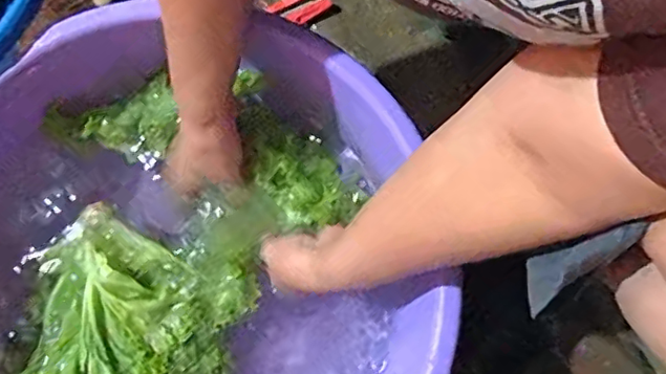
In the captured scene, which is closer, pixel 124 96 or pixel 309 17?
pixel 124 96

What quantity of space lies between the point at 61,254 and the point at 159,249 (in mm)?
86

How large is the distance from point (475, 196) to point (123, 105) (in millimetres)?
350

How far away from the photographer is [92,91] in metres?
0.524

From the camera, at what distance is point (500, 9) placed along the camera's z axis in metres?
0.224

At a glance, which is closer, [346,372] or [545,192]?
[545,192]

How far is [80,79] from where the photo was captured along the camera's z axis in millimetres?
506

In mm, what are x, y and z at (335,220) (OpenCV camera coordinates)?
(1, 29, 541)

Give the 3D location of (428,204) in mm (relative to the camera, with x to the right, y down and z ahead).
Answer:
(56, 10, 368)

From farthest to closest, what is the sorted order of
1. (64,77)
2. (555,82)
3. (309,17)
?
(309,17)
(64,77)
(555,82)

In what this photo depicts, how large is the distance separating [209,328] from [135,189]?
0.521 feet

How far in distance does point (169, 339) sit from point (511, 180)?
32.3 cm

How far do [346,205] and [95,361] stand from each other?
247mm

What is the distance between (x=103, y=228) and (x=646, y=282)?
41.7 cm

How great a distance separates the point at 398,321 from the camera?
53.0 cm

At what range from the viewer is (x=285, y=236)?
1.737 ft

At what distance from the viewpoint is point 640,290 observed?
313 mm

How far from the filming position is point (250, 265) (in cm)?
53.7

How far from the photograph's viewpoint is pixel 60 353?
0.500 meters

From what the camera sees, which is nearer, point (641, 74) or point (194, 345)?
point (641, 74)

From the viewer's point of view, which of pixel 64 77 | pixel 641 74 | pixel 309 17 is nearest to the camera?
pixel 641 74

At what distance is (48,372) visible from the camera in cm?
49.4

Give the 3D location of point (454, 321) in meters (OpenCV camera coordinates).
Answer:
(0.086, 0.095, 0.451)
